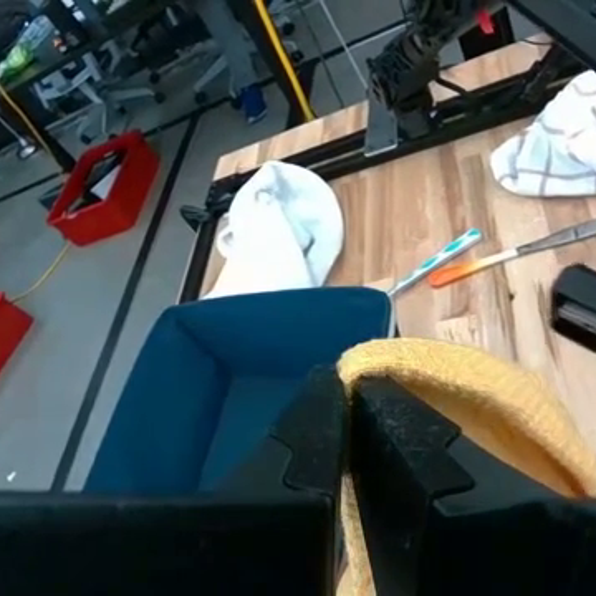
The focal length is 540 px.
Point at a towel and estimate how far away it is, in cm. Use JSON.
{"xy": [282, 234], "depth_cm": 69.8}
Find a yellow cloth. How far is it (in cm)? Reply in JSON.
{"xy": [487, 394], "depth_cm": 10.6}
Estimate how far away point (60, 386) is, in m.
2.133
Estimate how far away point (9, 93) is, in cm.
228.4
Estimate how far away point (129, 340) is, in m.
2.090
